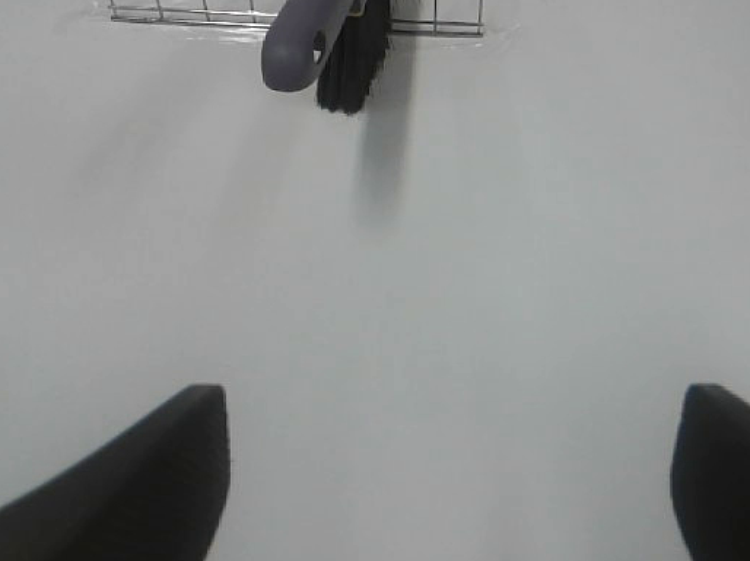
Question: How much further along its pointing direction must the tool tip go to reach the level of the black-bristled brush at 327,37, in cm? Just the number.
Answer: 28.9

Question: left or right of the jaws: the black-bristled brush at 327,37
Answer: left

